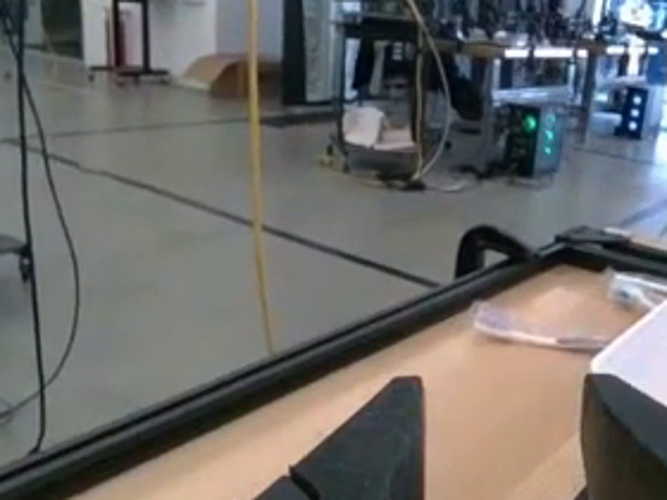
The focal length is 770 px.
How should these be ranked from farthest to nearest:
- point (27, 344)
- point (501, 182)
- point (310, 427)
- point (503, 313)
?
point (501, 182) → point (27, 344) → point (503, 313) → point (310, 427)

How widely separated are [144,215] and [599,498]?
3.69 m

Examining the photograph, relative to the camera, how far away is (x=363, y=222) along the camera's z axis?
3.78m

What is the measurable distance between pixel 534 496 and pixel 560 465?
1.43 inches

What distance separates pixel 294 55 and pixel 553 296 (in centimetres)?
570.2

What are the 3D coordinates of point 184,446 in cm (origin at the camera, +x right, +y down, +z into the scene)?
(-8.0, 10.8, 43.2)

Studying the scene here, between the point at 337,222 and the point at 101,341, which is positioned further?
the point at 337,222

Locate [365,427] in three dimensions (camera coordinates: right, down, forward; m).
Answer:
(0.004, 0.020, 0.087)

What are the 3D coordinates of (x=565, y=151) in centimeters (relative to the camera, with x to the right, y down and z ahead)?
(163.8, -69.4, 528.2)

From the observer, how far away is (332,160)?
4957mm

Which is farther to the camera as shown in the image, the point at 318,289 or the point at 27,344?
the point at 318,289

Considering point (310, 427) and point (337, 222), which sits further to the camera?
point (337, 222)

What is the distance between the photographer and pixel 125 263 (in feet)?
10.13

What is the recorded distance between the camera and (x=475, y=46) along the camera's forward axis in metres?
4.41

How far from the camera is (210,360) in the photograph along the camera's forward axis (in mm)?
2349

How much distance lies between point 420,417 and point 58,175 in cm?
442.5

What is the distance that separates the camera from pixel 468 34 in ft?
15.33

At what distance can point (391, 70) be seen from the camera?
5036 millimetres

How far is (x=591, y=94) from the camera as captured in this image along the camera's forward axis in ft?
17.69

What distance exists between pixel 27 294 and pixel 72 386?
2.385 feet

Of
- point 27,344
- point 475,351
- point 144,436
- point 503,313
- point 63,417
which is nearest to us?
point 144,436

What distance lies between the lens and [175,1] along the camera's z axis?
6905 mm

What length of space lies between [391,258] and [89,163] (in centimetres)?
208.0
